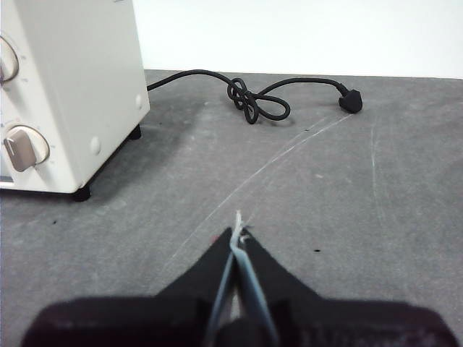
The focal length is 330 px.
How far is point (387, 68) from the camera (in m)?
0.685
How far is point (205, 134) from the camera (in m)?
0.476
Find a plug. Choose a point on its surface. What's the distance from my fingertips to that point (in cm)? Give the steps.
Where the fingertips would meet: at (236, 235), depth ~ 13.4 cm
Plug: at (350, 100), depth ~ 52.5 cm
Forward = object depth - fingertip depth = 52.5 - 13.4 = 39.1 cm
Right of the fingertips ~ 18.2 cm
Down from the fingertips ~ -14.2 cm
Total distance = sqrt(forward**2 + right**2 + down**2) = sqrt(39.1**2 + 18.2**2 + (-14.2)**2) = 45.4 cm
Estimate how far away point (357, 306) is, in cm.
5.6
